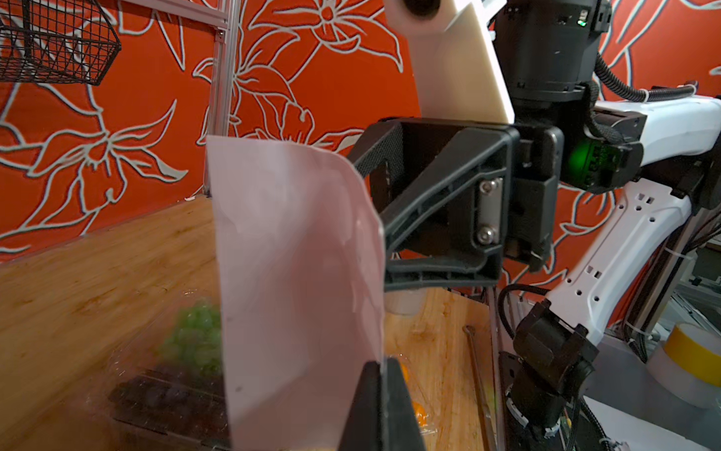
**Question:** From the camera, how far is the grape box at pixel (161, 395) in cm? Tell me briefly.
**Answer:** Its depth is about 33 centimetres.

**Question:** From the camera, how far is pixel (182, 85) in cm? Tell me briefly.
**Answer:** Its depth is about 73 centimetres.

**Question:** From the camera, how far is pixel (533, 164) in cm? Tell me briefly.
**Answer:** Its depth is about 15 centimetres.

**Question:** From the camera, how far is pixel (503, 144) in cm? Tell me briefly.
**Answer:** Its depth is about 14 centimetres.

